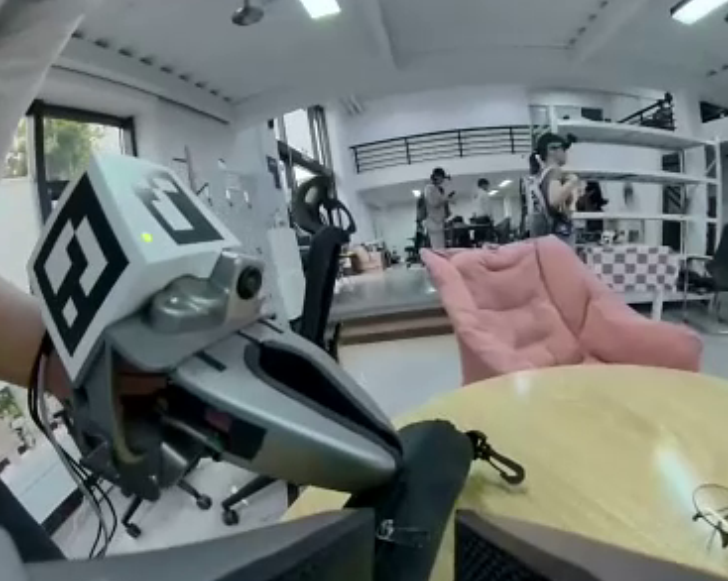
Could you estimate how far the point at (x=471, y=161) is from the camera in cm? A rough figure will do. Spell it out.
seven hundred thirty-one centimetres

Could you estimate how far the point at (x=276, y=504) is from the camera in cm? A rough figure will do. Spell it out.
one hundred six centimetres

Could you estimate how far the point at (x=340, y=482) is from the camera in cm? A rough figure will do. Spell it out.
twelve centimetres

Could you estimate how far the point at (x=445, y=252) is from the camera in cm? A rough figure will do. Spell it out.
one hundred five centimetres

